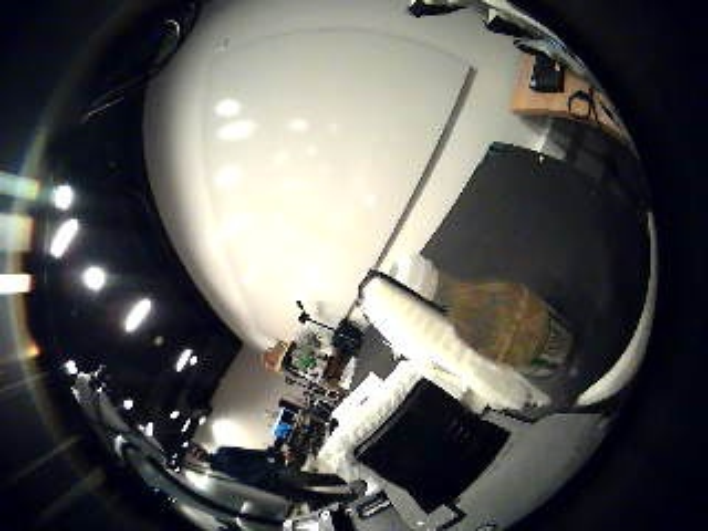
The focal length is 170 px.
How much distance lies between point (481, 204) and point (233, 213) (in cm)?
143.7

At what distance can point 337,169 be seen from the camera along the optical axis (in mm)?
665

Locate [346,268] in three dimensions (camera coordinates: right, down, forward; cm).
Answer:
(-4.3, 4.2, 102.5)

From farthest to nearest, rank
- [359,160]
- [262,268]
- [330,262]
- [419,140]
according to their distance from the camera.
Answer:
1. [262,268]
2. [330,262]
3. [359,160]
4. [419,140]

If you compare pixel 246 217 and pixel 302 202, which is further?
pixel 246 217

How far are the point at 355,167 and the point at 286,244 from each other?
68.3 centimetres

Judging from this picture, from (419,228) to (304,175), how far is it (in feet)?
1.92

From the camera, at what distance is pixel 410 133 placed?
1.585 ft

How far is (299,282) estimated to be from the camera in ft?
4.24

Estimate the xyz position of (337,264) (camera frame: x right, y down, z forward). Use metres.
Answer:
(-0.097, 0.015, 1.029)

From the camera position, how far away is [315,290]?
4.253ft

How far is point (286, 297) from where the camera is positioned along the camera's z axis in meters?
1.54

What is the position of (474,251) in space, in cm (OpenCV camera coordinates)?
(29.3, -2.6, 35.6)

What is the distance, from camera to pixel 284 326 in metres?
2.08

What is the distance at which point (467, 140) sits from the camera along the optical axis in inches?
16.37

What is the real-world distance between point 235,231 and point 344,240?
0.96m

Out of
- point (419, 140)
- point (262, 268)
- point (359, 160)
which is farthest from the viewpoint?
point (262, 268)

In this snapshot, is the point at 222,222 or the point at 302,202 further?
the point at 222,222

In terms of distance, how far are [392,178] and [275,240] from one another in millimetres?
848

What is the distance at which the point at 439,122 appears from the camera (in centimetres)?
42.0

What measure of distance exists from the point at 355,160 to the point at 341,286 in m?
0.79

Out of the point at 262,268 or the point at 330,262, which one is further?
the point at 262,268

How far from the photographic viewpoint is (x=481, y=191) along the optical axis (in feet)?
1.29
